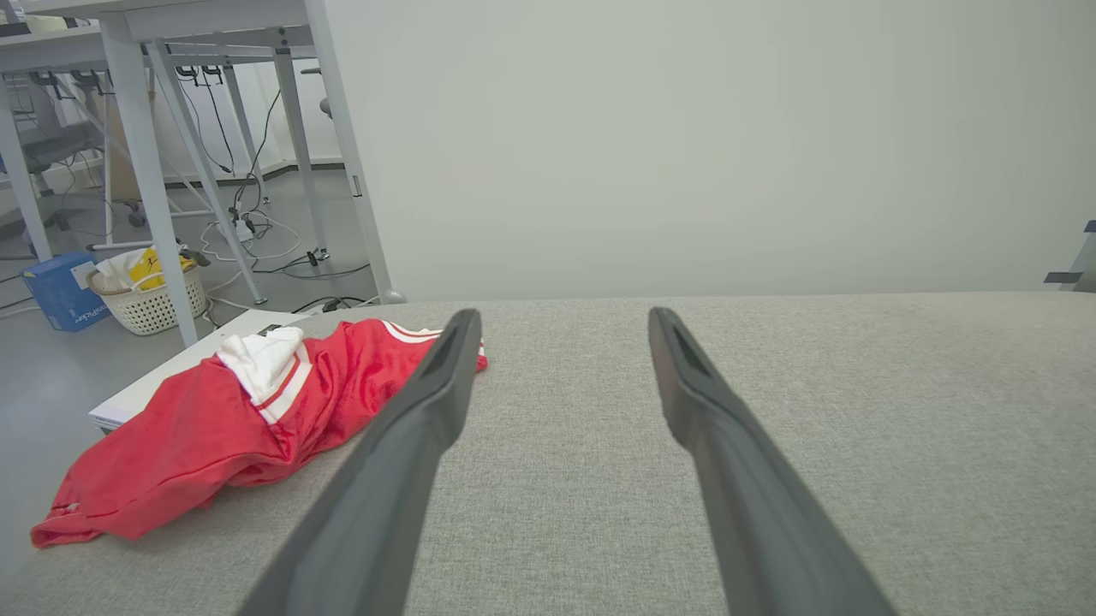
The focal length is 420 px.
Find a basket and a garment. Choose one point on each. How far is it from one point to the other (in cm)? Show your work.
Basket: pixel (142, 310), depth ≈ 113.5 cm
Garment: pixel (271, 403), depth ≈ 25.5 cm
Offset in the image plane ≈ 97.4 cm
Depth offset = 113.5 − 25.5 = 88.0 cm
Total distance = √(offset in the image plane² + depth offset²) = √(97.4² + 88.0²) = 131.3 cm
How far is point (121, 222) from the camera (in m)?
1.991
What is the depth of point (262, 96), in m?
2.629
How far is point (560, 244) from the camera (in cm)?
70.0
